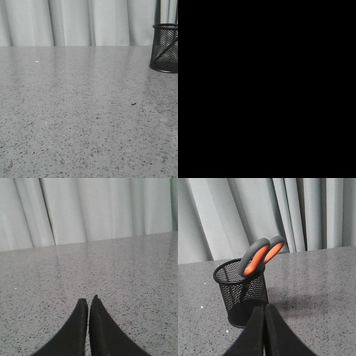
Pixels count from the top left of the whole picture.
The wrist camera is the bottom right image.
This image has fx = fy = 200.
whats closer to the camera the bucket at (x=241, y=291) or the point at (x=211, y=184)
the bucket at (x=241, y=291)
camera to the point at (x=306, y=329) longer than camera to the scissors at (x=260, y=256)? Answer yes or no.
yes
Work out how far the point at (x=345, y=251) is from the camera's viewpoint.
about 56.0 cm
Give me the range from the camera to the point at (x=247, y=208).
about 60.1 cm
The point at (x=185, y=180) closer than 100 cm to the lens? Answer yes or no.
yes
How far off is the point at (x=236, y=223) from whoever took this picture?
about 59.2 cm
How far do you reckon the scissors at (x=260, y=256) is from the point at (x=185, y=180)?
about 43.3 cm
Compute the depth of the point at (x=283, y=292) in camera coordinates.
about 42.9 cm
